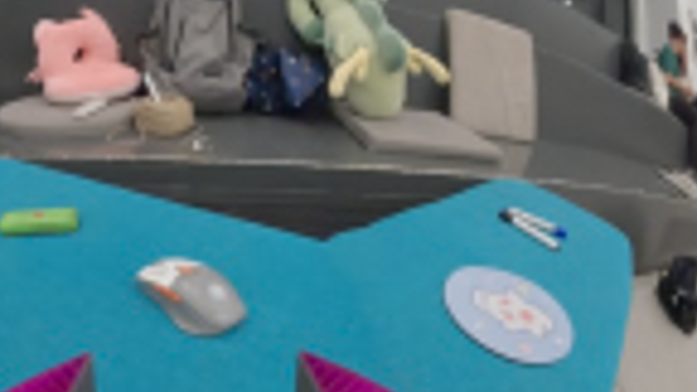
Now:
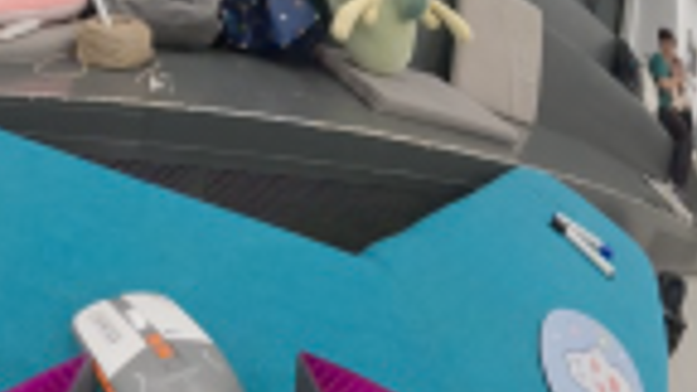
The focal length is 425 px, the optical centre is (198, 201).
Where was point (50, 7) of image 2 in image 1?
[111, 88]
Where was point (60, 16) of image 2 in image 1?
[120, 95]
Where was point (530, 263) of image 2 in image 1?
[464, 242]
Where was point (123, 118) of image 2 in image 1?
[175, 171]
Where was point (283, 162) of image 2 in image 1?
[292, 194]
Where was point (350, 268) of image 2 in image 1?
[312, 245]
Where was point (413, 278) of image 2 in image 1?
[355, 249]
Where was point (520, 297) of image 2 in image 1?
[444, 261]
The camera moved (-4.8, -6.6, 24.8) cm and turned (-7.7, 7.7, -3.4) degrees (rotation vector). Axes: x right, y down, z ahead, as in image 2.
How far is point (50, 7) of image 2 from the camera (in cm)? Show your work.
In image 1: (111, 88)
Lens distortion: too large to triangulate
Depth: about 81.8 cm
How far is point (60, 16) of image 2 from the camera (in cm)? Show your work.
In image 1: (120, 95)
Lens distortion: too large to triangulate
Depth: about 84.1 cm
